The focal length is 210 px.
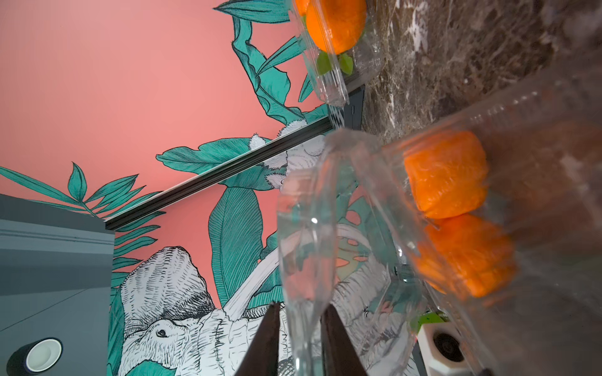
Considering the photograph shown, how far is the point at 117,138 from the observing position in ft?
1.706

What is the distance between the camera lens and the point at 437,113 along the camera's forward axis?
18.1 centimetres

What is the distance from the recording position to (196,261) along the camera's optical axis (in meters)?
0.679

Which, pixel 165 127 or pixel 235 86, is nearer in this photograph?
pixel 235 86

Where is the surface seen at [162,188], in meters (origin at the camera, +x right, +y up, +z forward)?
(-0.479, 0.016, 0.743)

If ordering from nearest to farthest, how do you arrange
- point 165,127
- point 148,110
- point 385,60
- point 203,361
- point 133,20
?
point 385,60 < point 133,20 < point 148,110 < point 165,127 < point 203,361

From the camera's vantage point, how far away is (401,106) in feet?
0.790

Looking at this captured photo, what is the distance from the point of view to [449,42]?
0.141 m

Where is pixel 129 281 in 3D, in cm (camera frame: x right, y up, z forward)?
(-58.3, -28.6, 72.9)

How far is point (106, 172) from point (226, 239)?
15.13 inches

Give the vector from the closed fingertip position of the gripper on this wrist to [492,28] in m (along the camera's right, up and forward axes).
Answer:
(0.101, 0.132, 0.015)

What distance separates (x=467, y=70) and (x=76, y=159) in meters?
0.792

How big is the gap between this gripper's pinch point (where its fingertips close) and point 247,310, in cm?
57.1

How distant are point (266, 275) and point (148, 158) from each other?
1.519 ft

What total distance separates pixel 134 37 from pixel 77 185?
0.517m

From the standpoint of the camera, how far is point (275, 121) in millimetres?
616

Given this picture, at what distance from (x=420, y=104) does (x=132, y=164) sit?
0.721 m

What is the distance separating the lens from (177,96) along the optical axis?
46.8 centimetres

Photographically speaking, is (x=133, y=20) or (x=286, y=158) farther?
(x=286, y=158)

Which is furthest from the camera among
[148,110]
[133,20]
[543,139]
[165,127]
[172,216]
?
[172,216]

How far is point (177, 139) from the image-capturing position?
57.6cm

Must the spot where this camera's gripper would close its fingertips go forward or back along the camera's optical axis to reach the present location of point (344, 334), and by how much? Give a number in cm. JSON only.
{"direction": "back", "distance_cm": 2.2}

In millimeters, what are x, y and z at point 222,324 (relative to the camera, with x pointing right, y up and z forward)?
(-214, -345, 597)

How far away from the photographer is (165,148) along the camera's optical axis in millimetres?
591

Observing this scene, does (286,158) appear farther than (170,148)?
Yes

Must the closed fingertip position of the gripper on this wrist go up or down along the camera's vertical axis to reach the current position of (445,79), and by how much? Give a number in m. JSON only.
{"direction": "up", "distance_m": 0.130}

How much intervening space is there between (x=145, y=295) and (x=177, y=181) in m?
0.362
